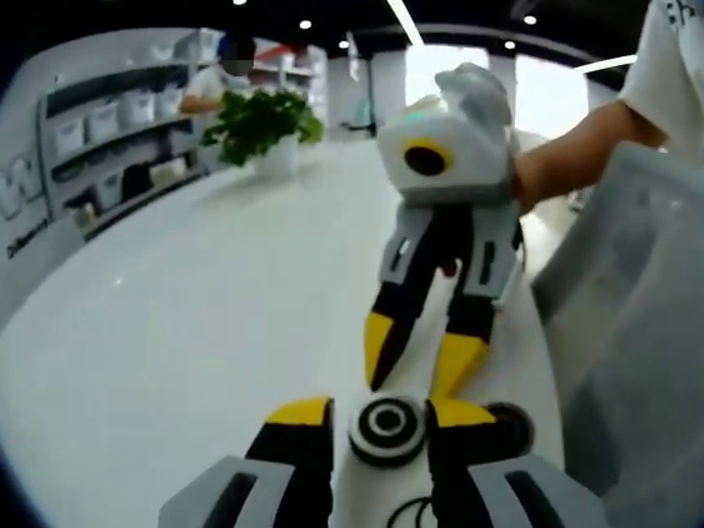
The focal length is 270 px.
The spot at (x=379, y=252) appears at a camera distance of 31.4 cm.
The spot at (x=417, y=234) has a depth from the camera of 16.8 cm.
From the viewpoint of this photo, the spot at (x=429, y=194) is 15.6 cm away.
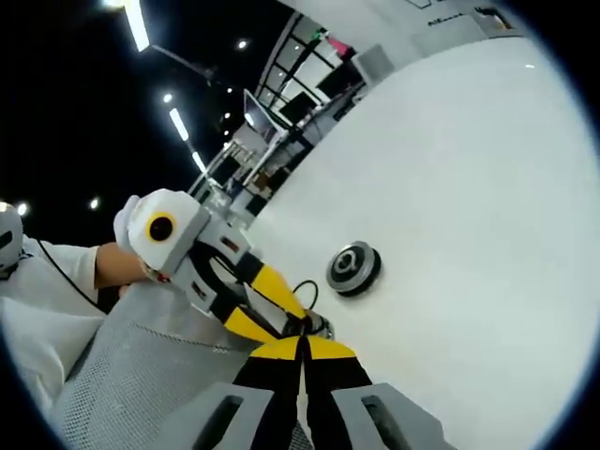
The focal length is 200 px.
The spot at (x=246, y=170) appears at a camera distance of 391.2 cm.
The spot at (x=337, y=343) has a depth from the camera of 9.0 cm.
From the viewpoint of this photo, the spot at (x=444, y=321) is 8.0 cm away.
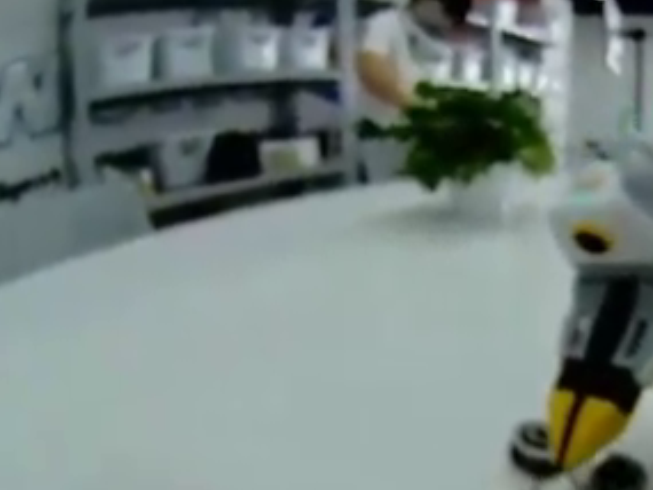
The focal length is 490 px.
The spot at (x=156, y=406) appears at a camera distance of 41.0 cm.
The spot at (x=301, y=328) has a depth from the camera of 54.0 cm.
From the viewpoint of this photo, the spot at (x=115, y=147) is 254.7 cm away.
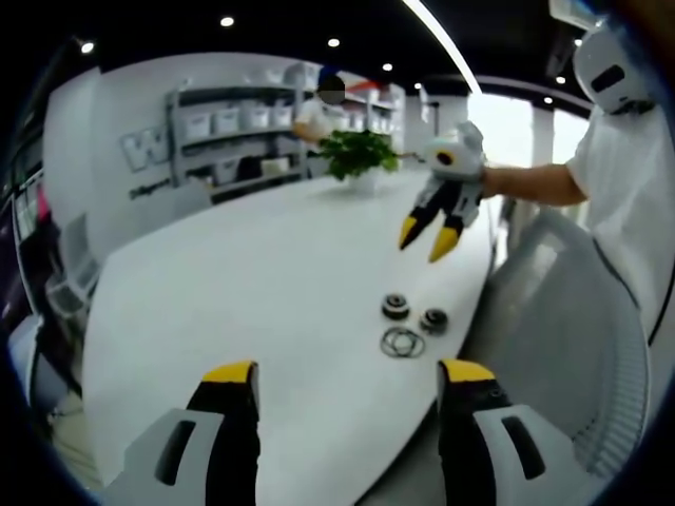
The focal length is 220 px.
The spot at (x=266, y=267) appears at a camera distance of 45.5 cm.
The spot at (x=291, y=233) has a depth from the camera of 61.0 cm.
From the viewpoint of this photo, the spot at (x=492, y=95) is 301.6 cm away.
